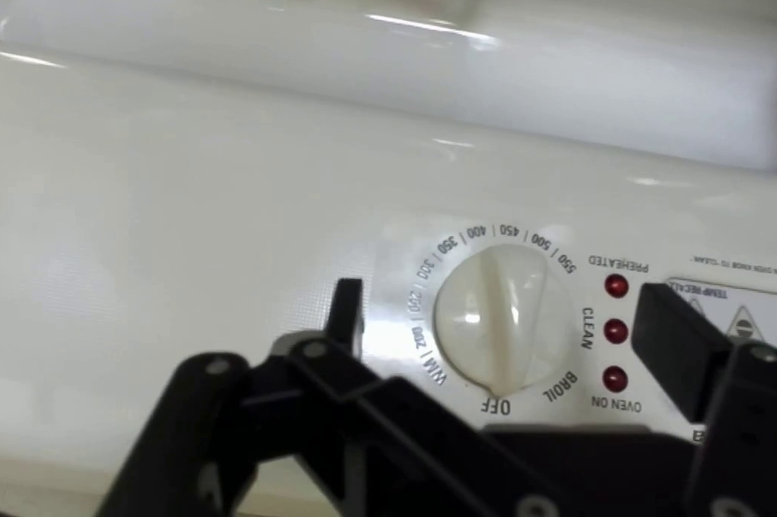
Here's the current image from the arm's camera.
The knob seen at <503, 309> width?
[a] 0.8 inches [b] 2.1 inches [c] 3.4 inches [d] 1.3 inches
b
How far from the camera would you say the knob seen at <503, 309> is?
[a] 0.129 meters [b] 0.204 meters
b
